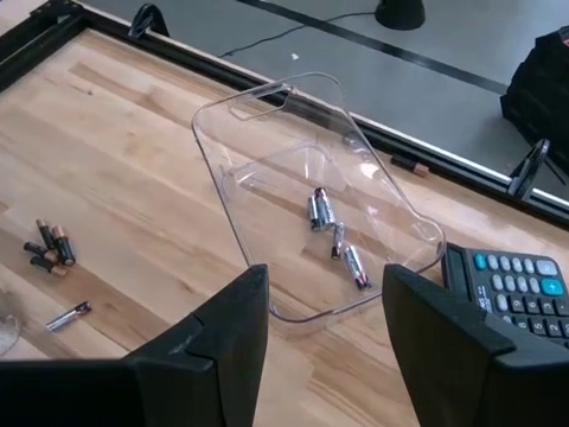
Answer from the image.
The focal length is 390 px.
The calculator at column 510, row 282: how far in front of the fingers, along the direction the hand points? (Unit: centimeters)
25.7cm forward.

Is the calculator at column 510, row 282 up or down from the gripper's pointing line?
Shift down.

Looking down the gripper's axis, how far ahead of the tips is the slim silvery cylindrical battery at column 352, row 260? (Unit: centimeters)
Looks like 29.6cm.

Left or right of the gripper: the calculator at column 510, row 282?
I'm going with right.

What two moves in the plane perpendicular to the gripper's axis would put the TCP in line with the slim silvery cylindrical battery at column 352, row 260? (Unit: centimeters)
Shift 5.7cm to the right and 14.7cm down.

